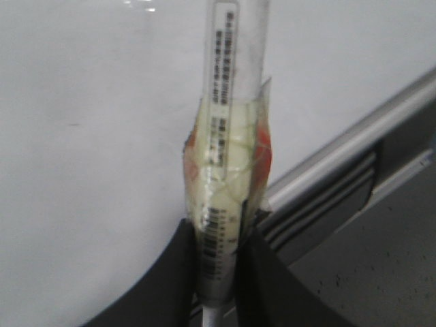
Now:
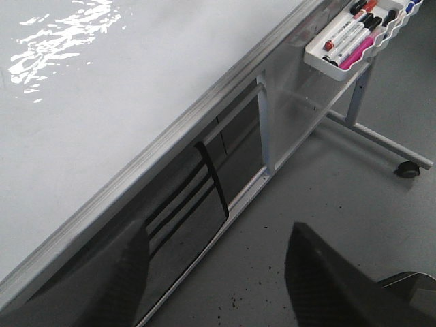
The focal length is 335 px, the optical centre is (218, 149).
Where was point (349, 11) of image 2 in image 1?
out of view
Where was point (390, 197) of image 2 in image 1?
out of view
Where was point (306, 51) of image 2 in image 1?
out of view
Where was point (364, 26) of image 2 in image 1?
out of view
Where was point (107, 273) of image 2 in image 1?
on the gripper
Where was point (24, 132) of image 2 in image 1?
[162, 108]
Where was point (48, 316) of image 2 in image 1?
on the gripper
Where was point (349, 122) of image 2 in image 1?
out of view
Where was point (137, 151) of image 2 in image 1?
[314, 146]
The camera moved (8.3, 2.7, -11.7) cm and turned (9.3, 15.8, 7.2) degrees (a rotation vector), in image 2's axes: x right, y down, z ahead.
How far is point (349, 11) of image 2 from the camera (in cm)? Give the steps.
In image 1: out of view, so can't triangulate
Depth ~ 61.8 cm
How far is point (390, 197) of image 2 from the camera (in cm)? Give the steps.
In image 1: out of view, so can't triangulate
Depth ~ 111.8 cm
